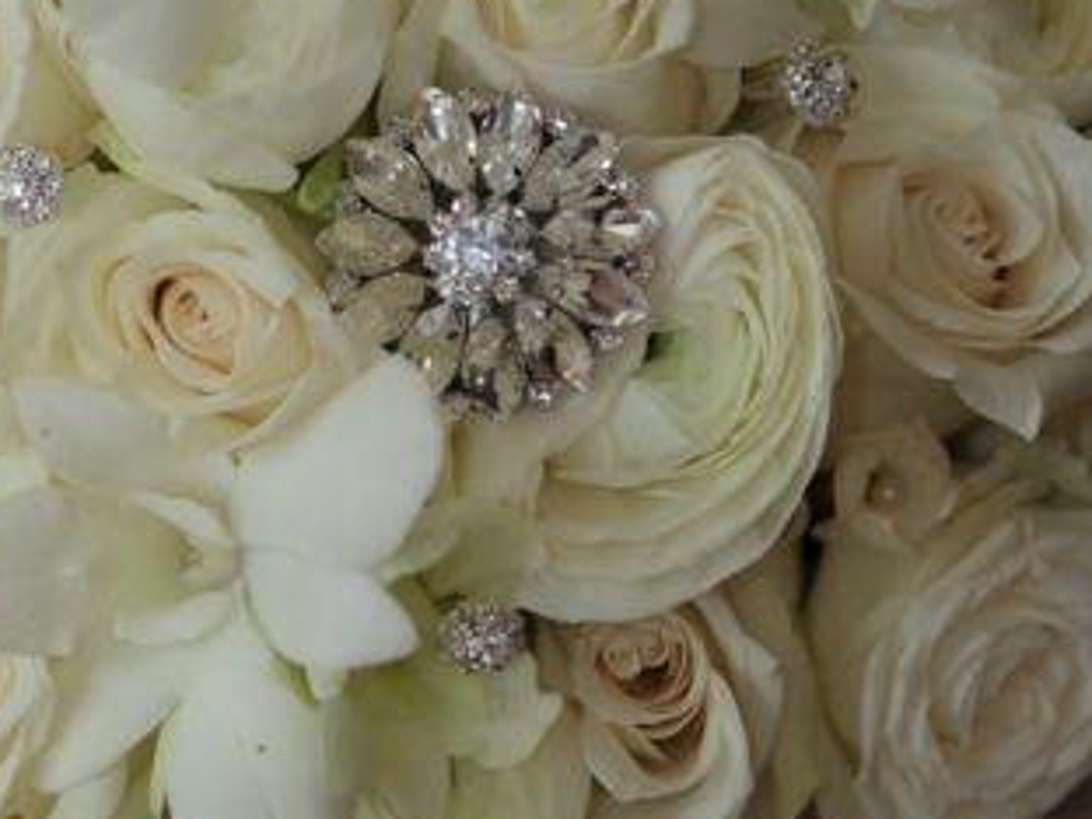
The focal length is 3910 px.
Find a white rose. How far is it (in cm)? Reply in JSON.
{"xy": [684, 404], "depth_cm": 45.7}
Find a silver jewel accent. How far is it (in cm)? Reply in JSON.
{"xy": [491, 246], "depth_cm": 44.5}
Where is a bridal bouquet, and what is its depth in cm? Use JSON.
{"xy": [362, 89], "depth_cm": 44.9}
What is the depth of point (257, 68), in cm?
44.7
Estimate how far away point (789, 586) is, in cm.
48.2
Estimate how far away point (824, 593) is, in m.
0.482
